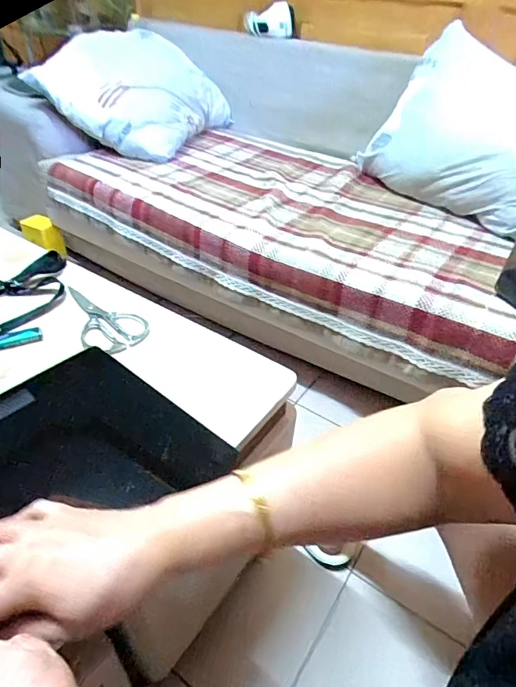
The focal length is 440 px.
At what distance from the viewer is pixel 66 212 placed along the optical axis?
4.526ft

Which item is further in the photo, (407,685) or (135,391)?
(407,685)

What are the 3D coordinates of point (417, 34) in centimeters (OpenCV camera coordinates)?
(51.2, -98.9, 140.7)

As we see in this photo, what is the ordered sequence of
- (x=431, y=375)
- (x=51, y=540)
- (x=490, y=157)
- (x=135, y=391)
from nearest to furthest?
(x=51, y=540)
(x=135, y=391)
(x=431, y=375)
(x=490, y=157)

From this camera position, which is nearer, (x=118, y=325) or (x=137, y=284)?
(x=118, y=325)

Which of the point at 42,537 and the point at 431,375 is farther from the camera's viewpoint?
the point at 431,375

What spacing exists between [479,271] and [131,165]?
1.067 meters

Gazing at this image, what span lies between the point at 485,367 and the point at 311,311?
0.372 meters

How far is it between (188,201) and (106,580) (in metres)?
1.051

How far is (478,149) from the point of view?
1.042 m

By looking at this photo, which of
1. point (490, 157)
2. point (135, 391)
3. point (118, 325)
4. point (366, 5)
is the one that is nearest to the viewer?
point (135, 391)

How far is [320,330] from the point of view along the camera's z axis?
101.7 cm

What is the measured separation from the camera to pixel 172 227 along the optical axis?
45.12 inches

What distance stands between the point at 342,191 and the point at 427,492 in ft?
3.791

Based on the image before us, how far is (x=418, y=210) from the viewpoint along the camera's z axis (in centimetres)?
121.6

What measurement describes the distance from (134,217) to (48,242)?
50.5 cm

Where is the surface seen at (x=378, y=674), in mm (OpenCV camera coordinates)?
(189, 520, 678)

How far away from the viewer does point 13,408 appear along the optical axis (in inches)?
19.31

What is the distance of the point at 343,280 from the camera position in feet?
3.007

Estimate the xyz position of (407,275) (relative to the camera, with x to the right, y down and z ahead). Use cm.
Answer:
(31.5, -14.2, 91.8)

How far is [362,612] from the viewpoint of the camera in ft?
2.454

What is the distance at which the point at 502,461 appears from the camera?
0.268 metres

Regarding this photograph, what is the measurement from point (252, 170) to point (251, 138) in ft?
1.250
